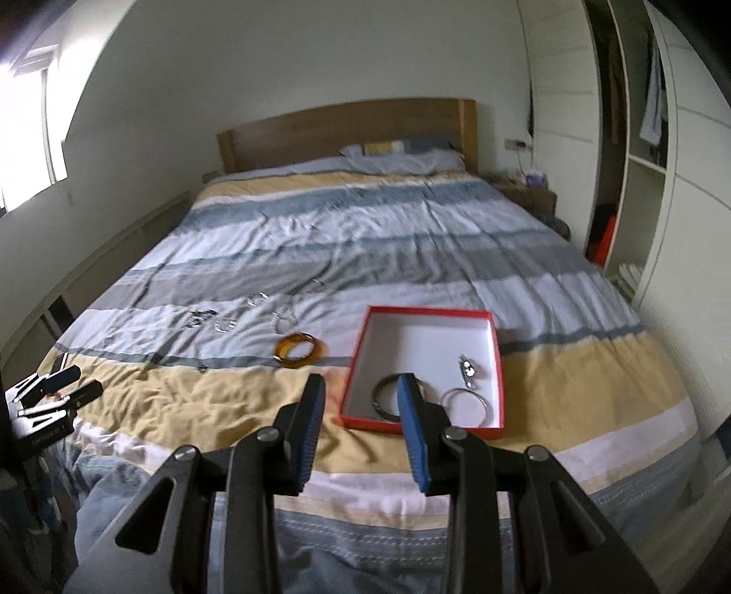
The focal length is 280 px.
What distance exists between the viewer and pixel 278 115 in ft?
5.129

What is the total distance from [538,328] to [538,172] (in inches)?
71.17

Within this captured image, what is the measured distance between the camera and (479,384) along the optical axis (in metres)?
0.366

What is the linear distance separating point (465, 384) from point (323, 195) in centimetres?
112.5

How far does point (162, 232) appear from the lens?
5.578ft

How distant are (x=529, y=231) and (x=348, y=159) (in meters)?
1.203

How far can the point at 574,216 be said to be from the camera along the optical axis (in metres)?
1.293

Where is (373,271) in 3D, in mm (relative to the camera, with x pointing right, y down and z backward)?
(27, -80, -627)

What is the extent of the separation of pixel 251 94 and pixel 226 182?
2.452ft

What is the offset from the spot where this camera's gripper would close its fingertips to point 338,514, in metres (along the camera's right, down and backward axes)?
(-0.026, 0.182, -0.107)

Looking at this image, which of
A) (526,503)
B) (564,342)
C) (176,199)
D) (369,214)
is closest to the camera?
(526,503)

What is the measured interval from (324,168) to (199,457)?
167.9 cm

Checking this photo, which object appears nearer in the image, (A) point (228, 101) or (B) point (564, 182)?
(B) point (564, 182)

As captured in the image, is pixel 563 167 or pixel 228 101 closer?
pixel 563 167

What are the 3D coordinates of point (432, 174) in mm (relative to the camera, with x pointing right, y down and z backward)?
(409, -759, -1445)

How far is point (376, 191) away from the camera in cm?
123.1

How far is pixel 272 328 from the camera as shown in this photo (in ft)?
1.684

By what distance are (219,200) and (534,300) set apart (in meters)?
1.597

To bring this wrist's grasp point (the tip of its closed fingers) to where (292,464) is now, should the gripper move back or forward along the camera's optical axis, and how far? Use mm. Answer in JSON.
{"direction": "back", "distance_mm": 61}

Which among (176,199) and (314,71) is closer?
(314,71)

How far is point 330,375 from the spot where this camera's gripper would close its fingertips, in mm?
293

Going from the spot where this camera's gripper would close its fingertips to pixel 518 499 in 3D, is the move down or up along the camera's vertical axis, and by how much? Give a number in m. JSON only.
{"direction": "down", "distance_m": 0.017}

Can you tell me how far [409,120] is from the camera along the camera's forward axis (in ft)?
5.073

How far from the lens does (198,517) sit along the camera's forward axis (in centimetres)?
4.7

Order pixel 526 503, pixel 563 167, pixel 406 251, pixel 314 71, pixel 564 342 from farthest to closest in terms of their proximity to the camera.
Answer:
pixel 314 71, pixel 563 167, pixel 406 251, pixel 564 342, pixel 526 503

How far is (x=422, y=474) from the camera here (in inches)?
2.64

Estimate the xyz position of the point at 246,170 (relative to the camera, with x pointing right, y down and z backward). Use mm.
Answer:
(-853, -1020, -1785)
